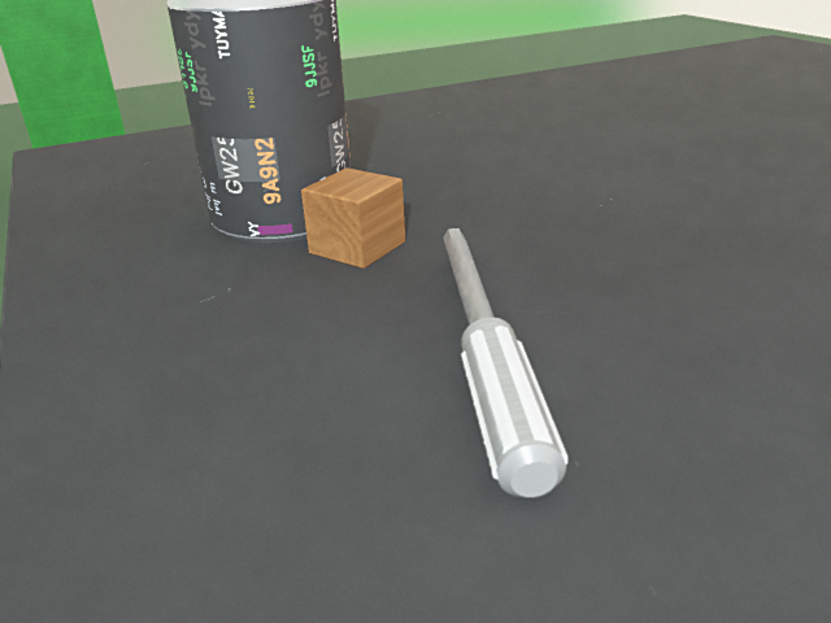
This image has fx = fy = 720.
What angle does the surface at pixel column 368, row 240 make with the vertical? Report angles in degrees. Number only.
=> 1
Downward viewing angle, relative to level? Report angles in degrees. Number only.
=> 30
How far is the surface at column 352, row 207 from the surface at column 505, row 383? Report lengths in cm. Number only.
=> 12.7
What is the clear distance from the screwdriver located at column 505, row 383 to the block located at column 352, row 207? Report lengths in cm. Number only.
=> 2.4
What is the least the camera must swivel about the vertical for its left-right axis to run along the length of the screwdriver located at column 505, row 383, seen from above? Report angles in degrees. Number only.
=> 85
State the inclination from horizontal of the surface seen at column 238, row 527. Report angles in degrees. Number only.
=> 0
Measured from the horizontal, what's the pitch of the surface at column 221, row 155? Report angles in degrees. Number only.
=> 90
